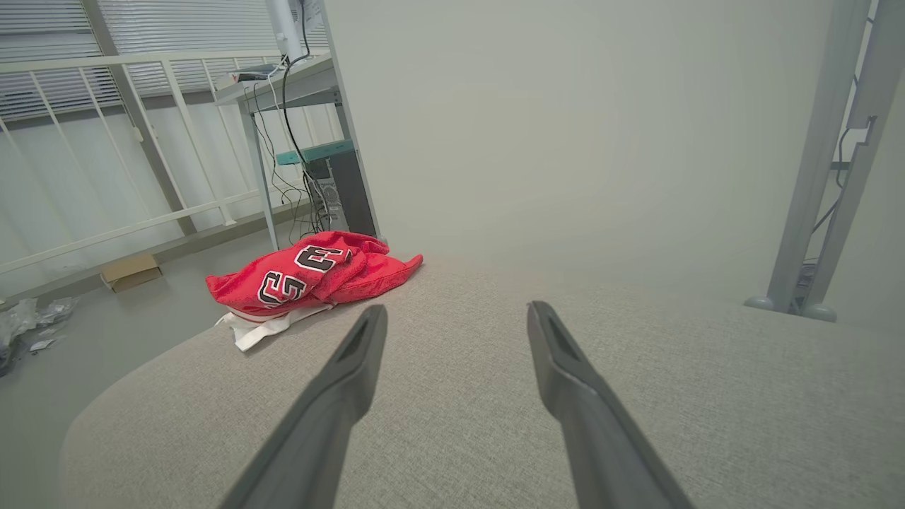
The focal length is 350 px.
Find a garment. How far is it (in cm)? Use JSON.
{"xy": [334, 269], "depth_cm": 40.2}
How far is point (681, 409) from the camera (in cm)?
20.2
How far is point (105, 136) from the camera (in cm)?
159.9
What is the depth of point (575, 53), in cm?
56.0
